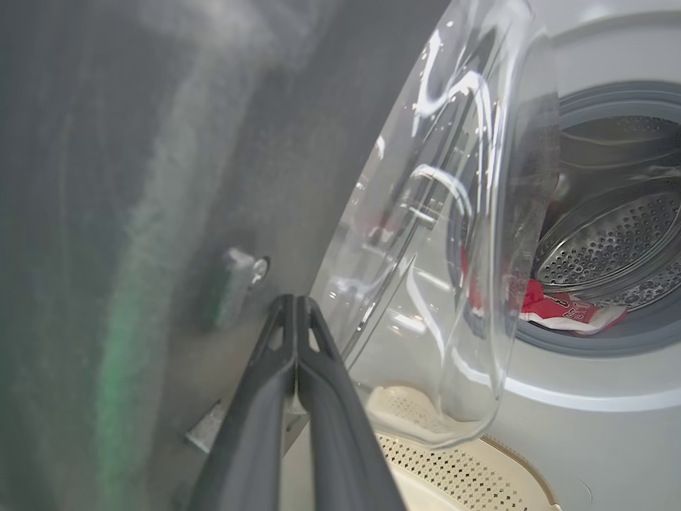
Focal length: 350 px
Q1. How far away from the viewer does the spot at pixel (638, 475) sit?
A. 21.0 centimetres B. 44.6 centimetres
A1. B. 44.6 centimetres

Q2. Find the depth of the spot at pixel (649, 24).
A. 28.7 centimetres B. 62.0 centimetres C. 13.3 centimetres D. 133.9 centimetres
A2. A. 28.7 centimetres

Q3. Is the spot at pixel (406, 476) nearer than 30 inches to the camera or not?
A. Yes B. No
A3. A. Yes

